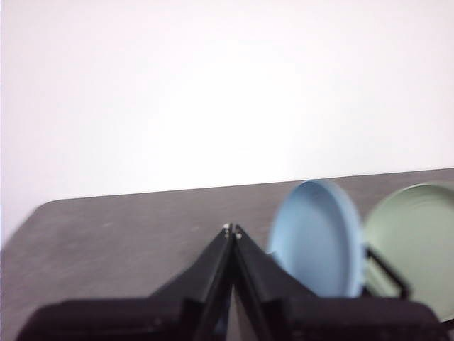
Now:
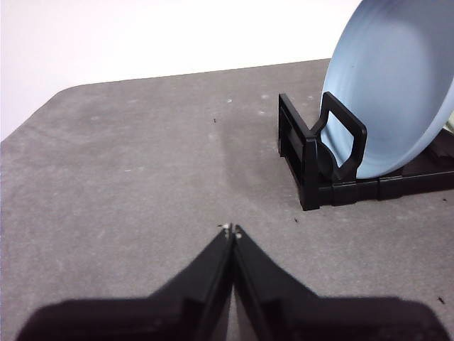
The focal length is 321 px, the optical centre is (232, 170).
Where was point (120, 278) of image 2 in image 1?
out of view
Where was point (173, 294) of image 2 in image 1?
on the gripper
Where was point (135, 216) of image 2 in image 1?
out of view
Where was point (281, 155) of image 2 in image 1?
hidden
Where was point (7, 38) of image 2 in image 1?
out of view
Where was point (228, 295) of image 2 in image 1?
on the gripper
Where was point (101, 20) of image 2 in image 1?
[84, 149]
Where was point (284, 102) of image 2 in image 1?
hidden
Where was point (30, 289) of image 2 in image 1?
out of view
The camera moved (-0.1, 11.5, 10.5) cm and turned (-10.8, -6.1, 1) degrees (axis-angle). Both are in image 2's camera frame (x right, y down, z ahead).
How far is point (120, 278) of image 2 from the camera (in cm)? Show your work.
Same point in image 1: out of view, so can't triangulate
Depth: about 26.6 cm
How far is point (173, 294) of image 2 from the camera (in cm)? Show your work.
Same point in image 1: it moves with the camera, so can't triangulate
Depth: about 7.9 cm
